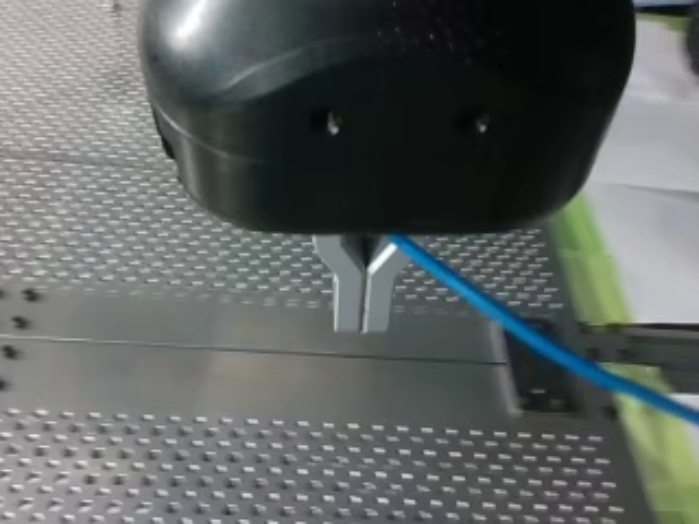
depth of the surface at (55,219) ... 62.9 centimeters
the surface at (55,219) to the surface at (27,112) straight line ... 18.2 centimeters
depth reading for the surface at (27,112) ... 73.4 centimeters
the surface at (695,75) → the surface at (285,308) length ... 79.2 centimeters
